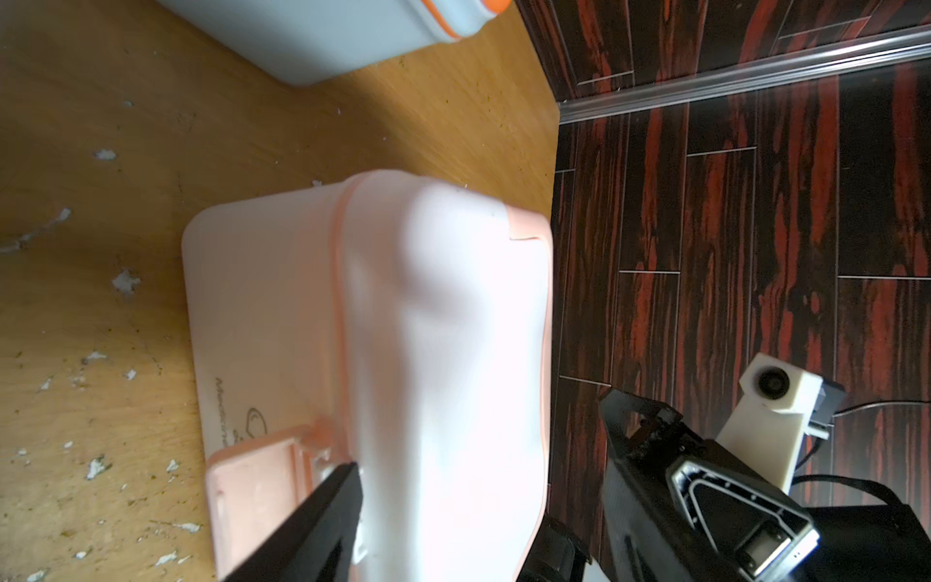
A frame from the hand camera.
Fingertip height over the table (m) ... 0.174
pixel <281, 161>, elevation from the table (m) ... 0.000
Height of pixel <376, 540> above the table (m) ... 0.140
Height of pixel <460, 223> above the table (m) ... 0.155
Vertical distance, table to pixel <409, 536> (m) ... 0.149
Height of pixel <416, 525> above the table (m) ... 0.151
